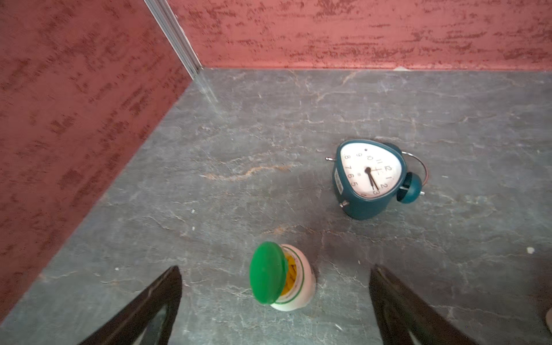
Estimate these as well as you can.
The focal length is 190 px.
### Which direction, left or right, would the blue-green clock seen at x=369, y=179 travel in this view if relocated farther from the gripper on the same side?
right

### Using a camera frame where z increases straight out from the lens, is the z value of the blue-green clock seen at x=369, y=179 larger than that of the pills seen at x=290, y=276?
yes

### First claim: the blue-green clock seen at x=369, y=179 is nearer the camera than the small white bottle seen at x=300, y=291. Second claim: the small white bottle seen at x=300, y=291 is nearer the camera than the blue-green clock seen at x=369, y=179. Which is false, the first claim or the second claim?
the first claim

